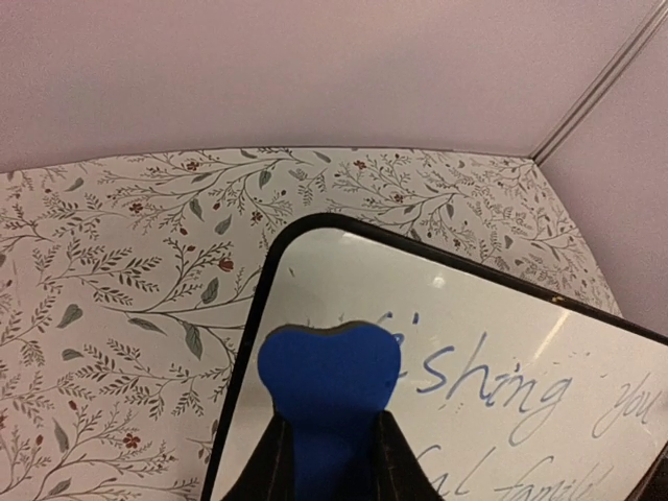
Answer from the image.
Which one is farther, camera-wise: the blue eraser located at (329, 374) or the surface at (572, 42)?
the surface at (572, 42)
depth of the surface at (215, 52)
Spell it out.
thirty-four centimetres
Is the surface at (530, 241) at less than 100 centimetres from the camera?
yes
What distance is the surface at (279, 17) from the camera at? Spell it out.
thirty-three centimetres
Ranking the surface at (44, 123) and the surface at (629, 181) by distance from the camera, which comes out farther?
the surface at (629, 181)
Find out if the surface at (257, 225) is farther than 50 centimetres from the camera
no
